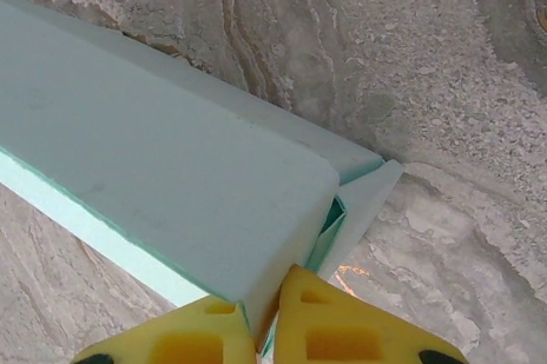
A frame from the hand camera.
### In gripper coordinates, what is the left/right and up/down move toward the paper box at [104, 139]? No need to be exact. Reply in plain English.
To line the gripper up with the paper box at [104, 139] in its own frame, it should move 4 cm left and 2 cm up.

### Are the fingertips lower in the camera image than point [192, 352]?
No.

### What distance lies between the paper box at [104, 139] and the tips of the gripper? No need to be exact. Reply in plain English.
The straight-line distance between the gripper tips and the paper box at [104, 139] is 5 cm.

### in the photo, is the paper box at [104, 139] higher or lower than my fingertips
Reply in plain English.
In the photo, the paper box at [104, 139] appears higher than the fingertips.

